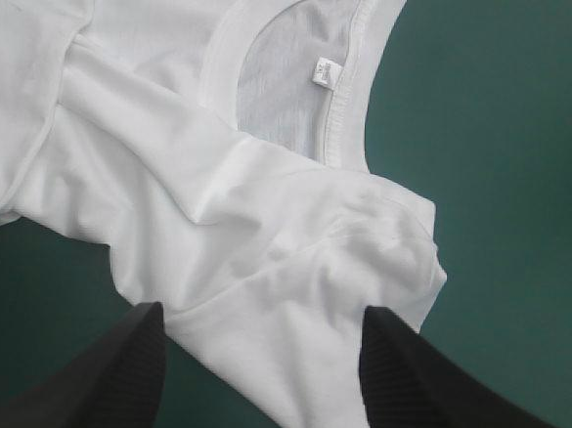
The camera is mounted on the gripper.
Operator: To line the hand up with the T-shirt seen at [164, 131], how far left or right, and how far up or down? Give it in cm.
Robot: 5.8 cm to the left, then 1.6 cm up
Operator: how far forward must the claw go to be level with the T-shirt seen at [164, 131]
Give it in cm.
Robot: 18.6 cm
